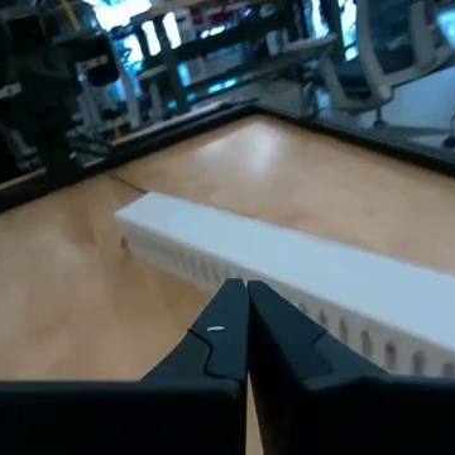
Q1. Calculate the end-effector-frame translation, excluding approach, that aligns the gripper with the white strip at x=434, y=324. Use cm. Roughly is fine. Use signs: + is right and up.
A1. [+10, -6]

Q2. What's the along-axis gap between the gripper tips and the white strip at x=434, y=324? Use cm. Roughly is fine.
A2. 7

